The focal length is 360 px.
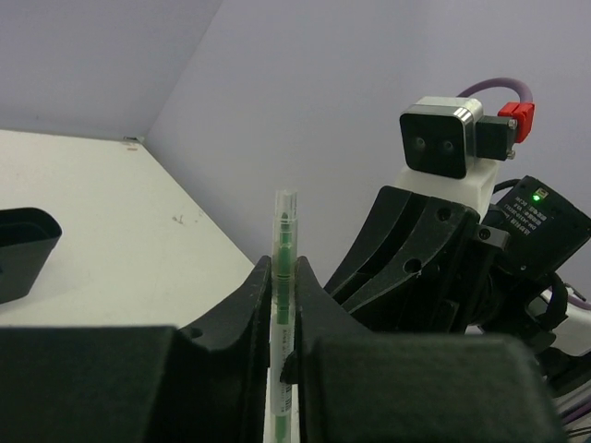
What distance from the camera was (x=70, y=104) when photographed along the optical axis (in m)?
0.708

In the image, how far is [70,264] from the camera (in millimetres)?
489

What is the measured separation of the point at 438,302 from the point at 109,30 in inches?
29.62

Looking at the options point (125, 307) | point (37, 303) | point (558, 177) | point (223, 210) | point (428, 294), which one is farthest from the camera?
point (223, 210)

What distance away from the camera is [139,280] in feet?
1.796

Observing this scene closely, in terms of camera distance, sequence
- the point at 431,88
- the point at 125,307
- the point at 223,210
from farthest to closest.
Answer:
the point at 223,210 > the point at 431,88 > the point at 125,307

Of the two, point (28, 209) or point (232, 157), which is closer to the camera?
point (28, 209)

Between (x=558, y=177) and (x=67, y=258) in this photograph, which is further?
(x=558, y=177)

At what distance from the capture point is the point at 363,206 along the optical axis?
2.402ft

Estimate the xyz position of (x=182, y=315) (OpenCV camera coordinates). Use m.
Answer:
(-0.182, 0.139, 0.550)

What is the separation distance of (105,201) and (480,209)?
24.41 inches

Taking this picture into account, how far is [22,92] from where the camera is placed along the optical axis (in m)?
0.624

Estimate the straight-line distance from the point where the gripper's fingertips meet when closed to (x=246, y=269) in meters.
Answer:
0.622

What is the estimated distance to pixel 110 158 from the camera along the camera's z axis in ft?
2.452

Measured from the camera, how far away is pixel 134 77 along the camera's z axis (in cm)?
77.6

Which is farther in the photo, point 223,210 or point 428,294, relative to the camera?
point 223,210

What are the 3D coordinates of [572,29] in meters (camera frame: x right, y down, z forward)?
(0.435, -0.314, 0.572)

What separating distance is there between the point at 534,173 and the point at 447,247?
549mm

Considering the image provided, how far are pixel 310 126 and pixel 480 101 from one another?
32.4 cm

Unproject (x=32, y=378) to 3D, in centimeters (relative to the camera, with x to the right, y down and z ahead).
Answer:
(-2.4, 1.4, 3.1)

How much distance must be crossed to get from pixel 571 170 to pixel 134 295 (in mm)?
720

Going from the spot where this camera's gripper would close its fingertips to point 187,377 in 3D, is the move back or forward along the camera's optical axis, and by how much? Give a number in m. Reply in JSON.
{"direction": "back", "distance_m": 0.104}

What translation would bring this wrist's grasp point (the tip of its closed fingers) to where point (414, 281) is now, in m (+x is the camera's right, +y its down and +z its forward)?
(0.064, 0.004, 0.031)

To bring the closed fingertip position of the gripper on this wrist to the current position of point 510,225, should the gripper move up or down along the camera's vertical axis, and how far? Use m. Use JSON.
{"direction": "up", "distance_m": 0.023}

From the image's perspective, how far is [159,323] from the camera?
509 mm

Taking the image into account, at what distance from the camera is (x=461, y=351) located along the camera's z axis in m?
0.033

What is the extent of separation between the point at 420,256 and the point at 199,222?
2.172 feet
